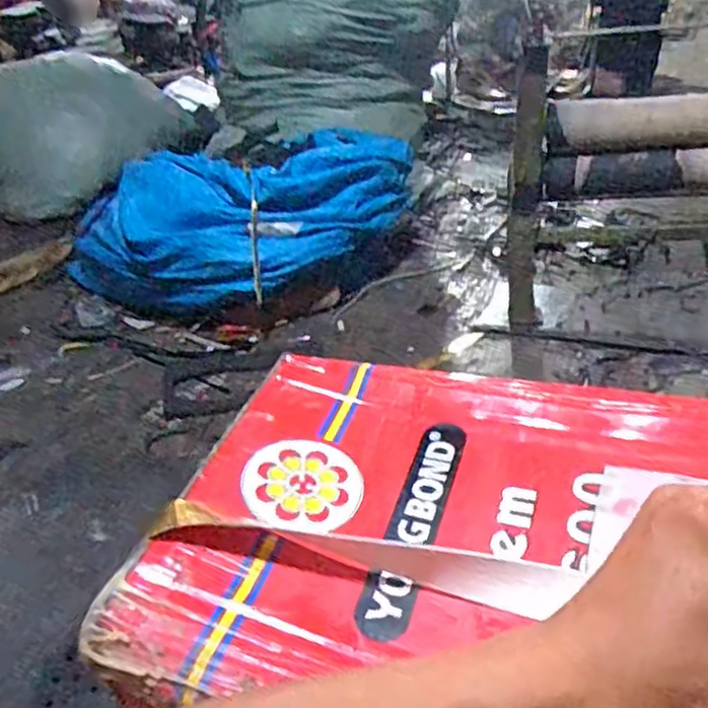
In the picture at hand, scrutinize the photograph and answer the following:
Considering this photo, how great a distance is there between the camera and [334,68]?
159.2cm

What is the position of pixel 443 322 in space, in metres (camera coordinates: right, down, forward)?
(0.168, -0.060, 1.308)

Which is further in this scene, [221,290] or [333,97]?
[333,97]

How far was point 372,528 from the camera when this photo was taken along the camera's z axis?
36.9 cm

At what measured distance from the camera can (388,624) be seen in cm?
32.8

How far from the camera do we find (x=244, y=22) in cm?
157.3

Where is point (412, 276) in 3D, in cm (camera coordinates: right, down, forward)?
(12.0, -15.9, 143.5)

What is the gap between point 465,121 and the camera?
2203 mm

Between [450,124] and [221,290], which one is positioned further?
[450,124]

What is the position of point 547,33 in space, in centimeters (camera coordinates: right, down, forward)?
(61.4, -101.6, 222.8)

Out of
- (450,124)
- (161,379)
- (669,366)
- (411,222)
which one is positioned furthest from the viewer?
(450,124)

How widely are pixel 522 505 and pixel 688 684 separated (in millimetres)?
141

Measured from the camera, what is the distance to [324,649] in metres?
0.315

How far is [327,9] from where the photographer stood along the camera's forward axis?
1502 mm

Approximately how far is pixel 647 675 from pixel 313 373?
0.890 ft

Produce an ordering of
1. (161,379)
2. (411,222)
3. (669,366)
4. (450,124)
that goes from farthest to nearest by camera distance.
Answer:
(450,124), (411,222), (161,379), (669,366)

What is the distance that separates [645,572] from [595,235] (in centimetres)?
130.5

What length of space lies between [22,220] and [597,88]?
5.703ft

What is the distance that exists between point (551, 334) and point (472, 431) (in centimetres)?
88.4

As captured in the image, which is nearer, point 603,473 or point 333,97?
point 603,473

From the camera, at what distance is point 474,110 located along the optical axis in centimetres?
227.9

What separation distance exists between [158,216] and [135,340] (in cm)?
23.4

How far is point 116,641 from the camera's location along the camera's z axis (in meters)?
0.309
